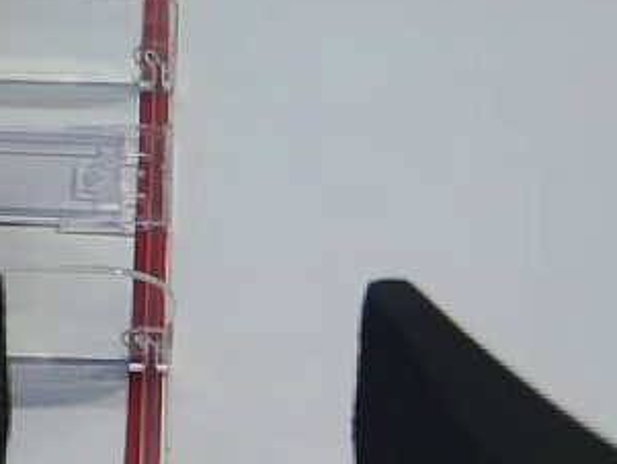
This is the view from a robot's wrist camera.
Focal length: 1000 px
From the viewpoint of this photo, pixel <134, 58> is 35.4 cm away.
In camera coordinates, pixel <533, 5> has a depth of 39.9 cm.
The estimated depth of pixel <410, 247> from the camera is 33.4 cm.
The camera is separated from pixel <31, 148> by 32.9 cm.
